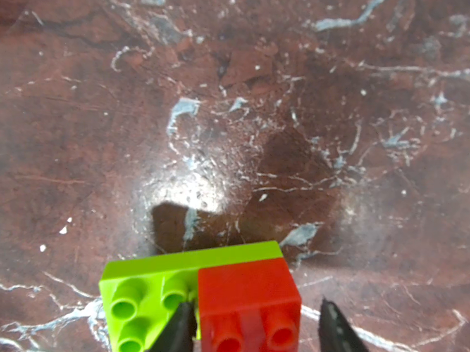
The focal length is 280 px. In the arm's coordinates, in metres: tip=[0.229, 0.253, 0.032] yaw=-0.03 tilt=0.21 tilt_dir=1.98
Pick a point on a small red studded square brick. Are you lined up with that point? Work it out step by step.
Small red studded square brick: at (247, 282)
Spot straight below the gripper: (257, 315)
Gap right in the image ~ -0.003 m
Gap up in the image ~ 0.012 m
Image right, in the arm's axes = (cos(yaw), sin(yaw)) = (cos(-0.03), sin(-0.03)) = (1.000, -0.030)
Image up, in the arm's axes = (-sin(yaw), cos(yaw)) = (0.030, 1.000)
Move = gap right * image right + gap up * image up = -0.003 * (1.000, -0.030) + 0.012 * (0.030, 1.000) = (-0.003, 0.012) m
Goal = tip + move = (0.229, 0.253) + (-0.003, 0.012) = (0.226, 0.265) m
Length of the move = sqrt((-0.003)**2 + 0.012**2) = 0.012 m
Lined up (within 0.02 m)? 0.012 < 0.02, so yes
